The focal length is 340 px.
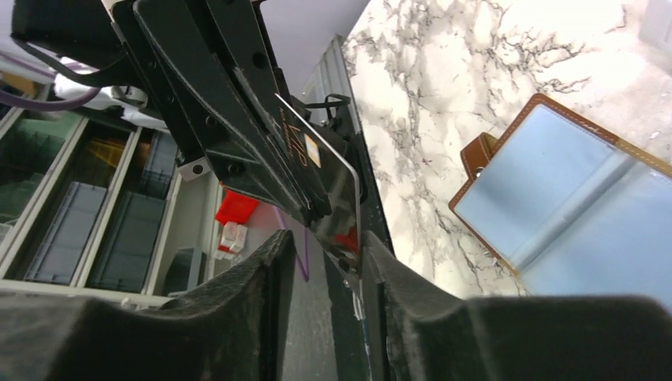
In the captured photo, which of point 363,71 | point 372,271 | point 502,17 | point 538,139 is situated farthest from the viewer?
point 363,71

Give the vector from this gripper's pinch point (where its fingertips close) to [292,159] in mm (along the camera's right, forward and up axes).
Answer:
(-15, 3, 34)

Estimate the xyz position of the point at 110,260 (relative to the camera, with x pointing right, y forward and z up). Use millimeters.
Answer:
(-1263, 1890, -378)

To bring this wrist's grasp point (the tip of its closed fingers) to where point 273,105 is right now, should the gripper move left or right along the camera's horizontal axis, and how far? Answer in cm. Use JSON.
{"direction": "left", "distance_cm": 2.5}

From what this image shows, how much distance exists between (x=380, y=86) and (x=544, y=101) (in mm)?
268

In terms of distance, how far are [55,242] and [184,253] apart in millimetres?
641

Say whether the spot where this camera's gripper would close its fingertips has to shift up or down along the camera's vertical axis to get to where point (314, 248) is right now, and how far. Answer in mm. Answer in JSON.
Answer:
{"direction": "down", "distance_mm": 63}

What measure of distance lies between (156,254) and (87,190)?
1.861 ft

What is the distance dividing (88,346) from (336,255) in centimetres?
12.3

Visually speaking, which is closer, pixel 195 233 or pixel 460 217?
pixel 460 217

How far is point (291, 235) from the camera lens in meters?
0.141

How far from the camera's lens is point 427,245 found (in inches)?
12.48

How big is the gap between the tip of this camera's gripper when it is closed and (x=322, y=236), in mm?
9

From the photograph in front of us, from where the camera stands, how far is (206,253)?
2.165m

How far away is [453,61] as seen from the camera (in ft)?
1.144

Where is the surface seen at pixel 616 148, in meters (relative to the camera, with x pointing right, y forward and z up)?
(0.159, 0.195, 0.025)

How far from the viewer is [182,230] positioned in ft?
7.202

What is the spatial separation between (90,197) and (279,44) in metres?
1.939

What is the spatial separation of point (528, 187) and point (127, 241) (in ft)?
7.355

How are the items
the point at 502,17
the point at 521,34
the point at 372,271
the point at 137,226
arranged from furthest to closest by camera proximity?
the point at 137,226 > the point at 502,17 > the point at 521,34 > the point at 372,271

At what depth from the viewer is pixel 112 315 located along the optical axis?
0.126 ft

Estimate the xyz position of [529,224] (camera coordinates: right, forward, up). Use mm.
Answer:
(125, 223, -21)

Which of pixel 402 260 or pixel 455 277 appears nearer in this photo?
pixel 455 277

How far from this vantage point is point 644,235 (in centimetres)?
17.9

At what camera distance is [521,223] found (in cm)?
22.6

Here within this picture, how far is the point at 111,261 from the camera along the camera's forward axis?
1.893 meters

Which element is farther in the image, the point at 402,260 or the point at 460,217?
the point at 402,260
